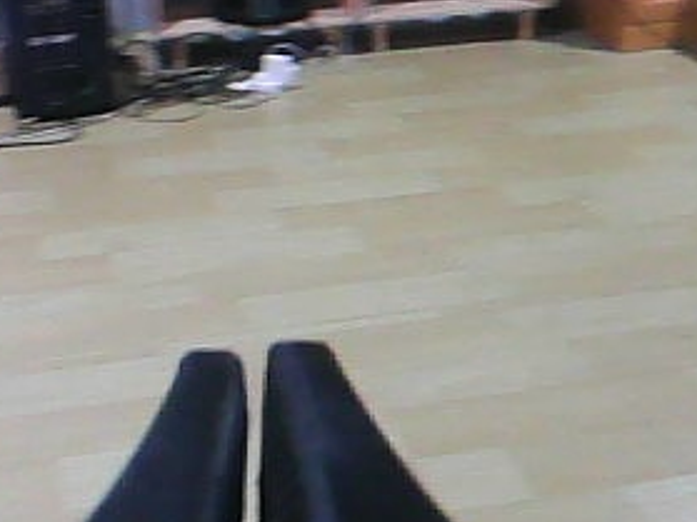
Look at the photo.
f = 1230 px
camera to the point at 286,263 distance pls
231.1 cm
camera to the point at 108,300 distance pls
216.9 cm
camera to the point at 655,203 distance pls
256.4 cm
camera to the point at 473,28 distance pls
377.4 cm
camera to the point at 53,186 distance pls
265.5 cm
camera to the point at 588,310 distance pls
215.0 cm
